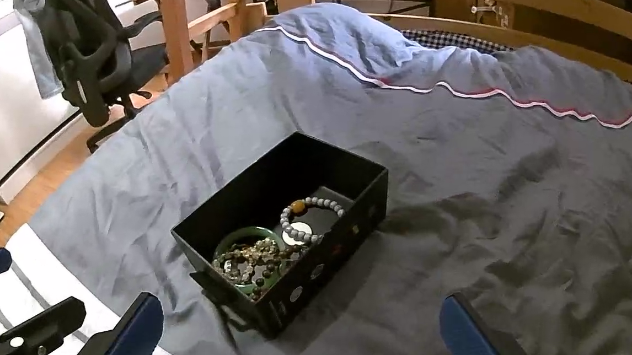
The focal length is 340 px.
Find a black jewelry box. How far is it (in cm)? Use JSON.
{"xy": [301, 167], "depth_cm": 38.8}
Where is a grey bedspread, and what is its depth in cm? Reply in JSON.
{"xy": [577, 202], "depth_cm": 29.0}
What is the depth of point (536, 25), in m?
0.65
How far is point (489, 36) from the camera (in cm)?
66.7
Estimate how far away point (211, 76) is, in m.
0.49
